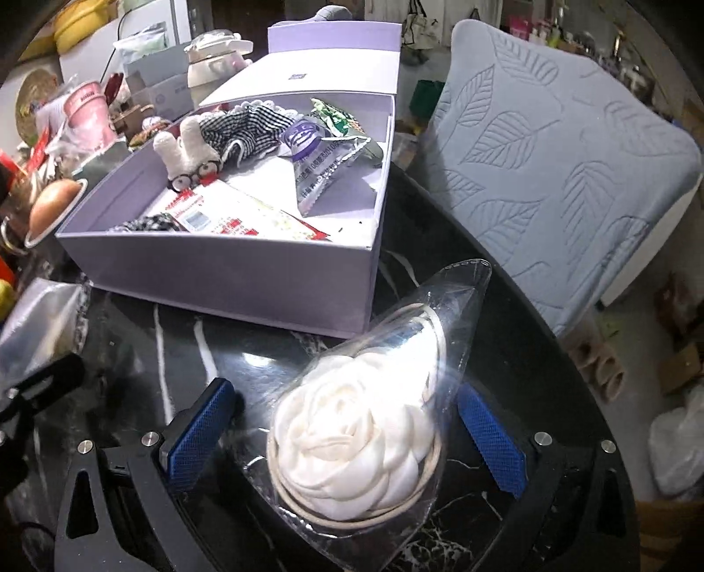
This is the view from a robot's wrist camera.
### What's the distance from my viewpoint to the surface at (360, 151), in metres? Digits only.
0.149

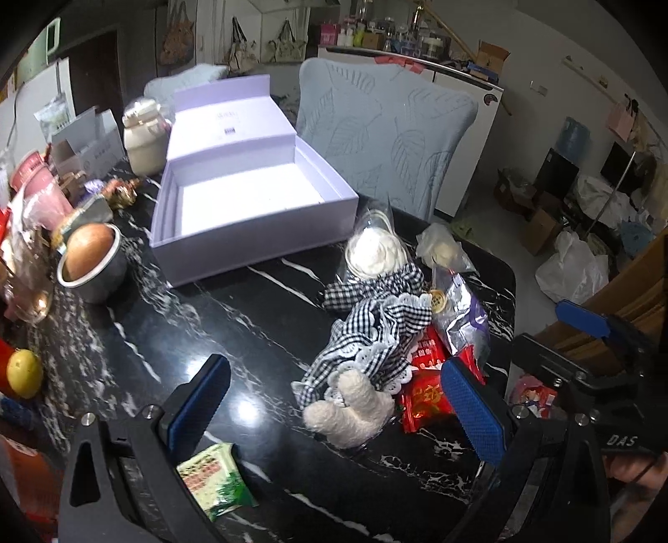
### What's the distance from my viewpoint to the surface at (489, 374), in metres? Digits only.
0.207

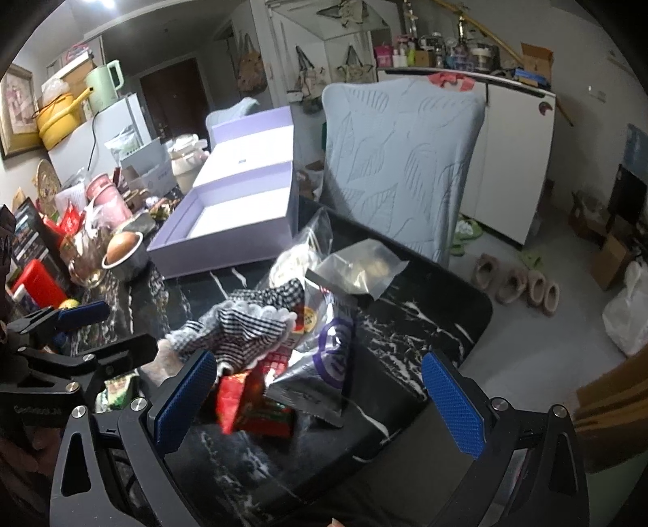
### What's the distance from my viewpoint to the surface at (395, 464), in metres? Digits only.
0.660

